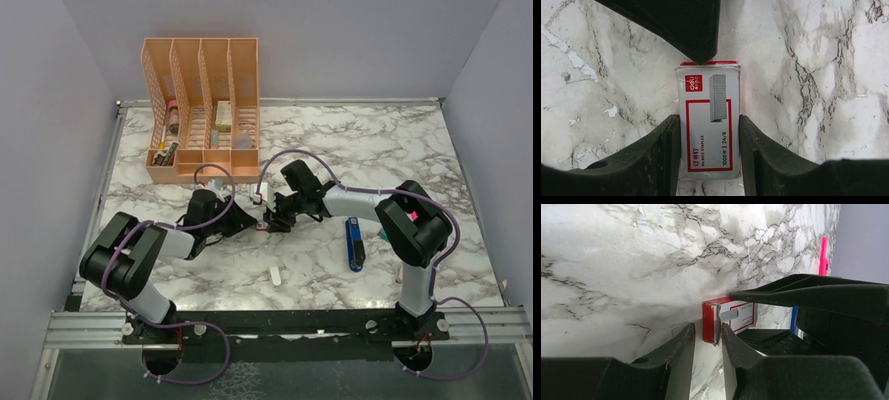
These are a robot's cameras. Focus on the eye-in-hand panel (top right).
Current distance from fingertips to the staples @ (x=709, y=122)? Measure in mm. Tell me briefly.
Distance from the fingertips to the staples @ (x=709, y=122): 11 millimeters.

